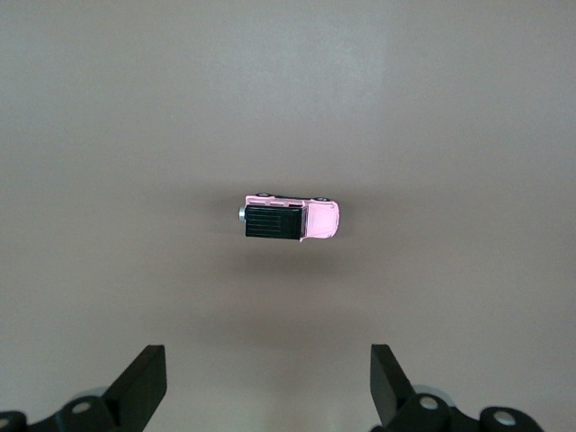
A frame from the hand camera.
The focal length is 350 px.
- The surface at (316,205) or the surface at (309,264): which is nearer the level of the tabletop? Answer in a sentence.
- The one that's lower is the surface at (309,264).
